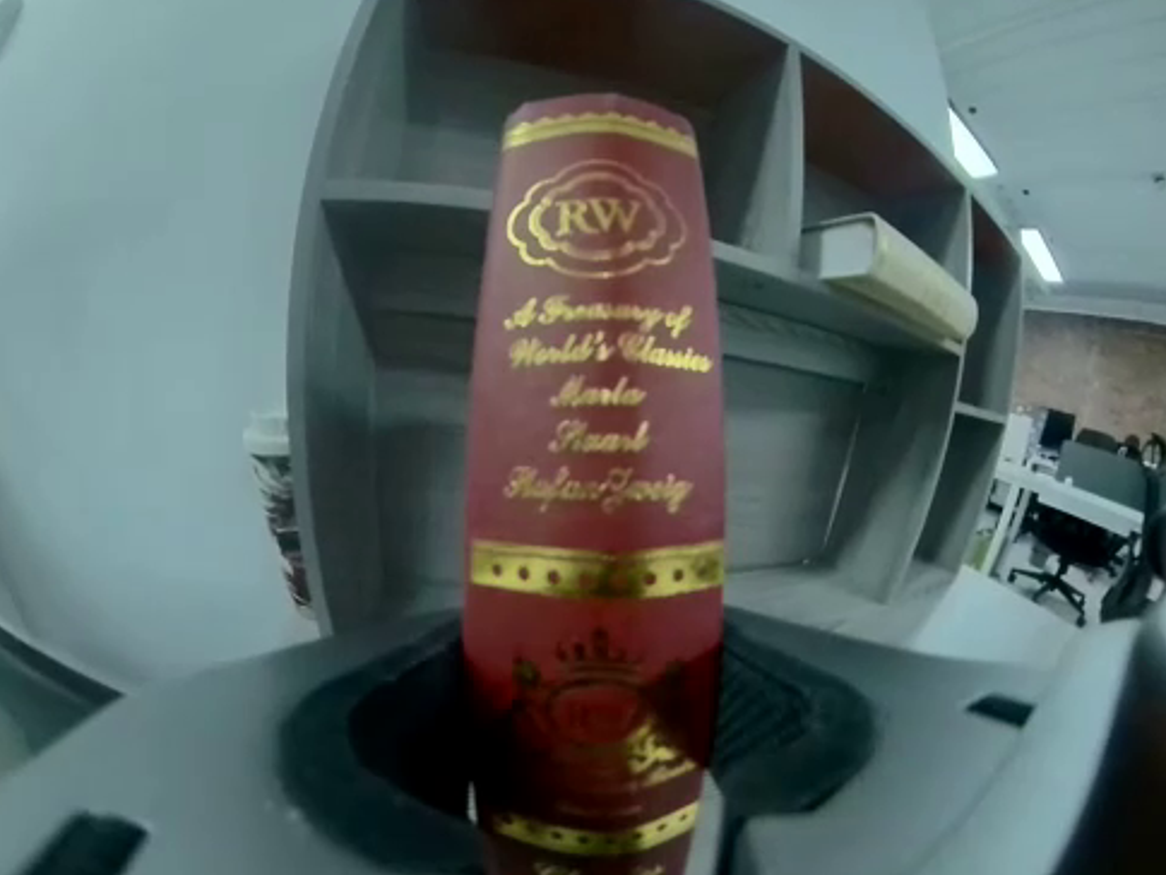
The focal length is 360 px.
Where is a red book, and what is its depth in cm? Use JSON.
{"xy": [592, 623], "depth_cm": 6.0}
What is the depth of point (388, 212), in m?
0.174
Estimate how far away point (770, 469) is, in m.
0.428
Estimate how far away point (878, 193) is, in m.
0.355
